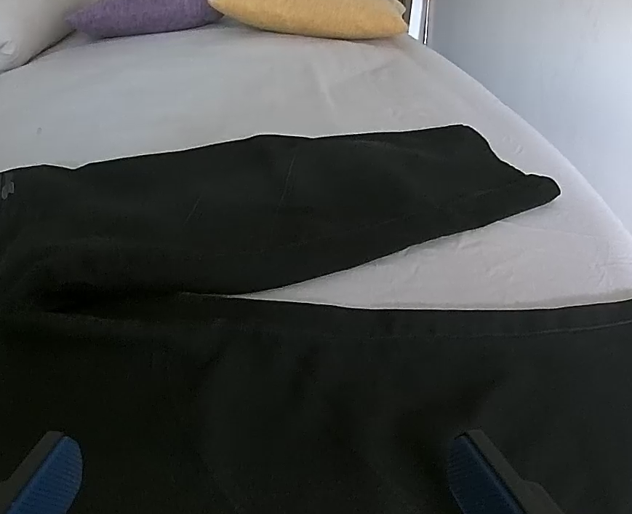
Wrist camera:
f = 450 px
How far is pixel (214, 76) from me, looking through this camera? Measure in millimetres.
It's 523 mm away.

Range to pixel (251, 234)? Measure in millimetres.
About 244 mm from the camera.

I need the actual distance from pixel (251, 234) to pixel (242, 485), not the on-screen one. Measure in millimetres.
Roughly 140 mm in a straight line.

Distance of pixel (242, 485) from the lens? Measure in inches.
Roughly 5.3 in.

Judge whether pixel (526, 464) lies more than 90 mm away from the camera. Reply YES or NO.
YES

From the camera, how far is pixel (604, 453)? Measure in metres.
It's about 0.154 m away.

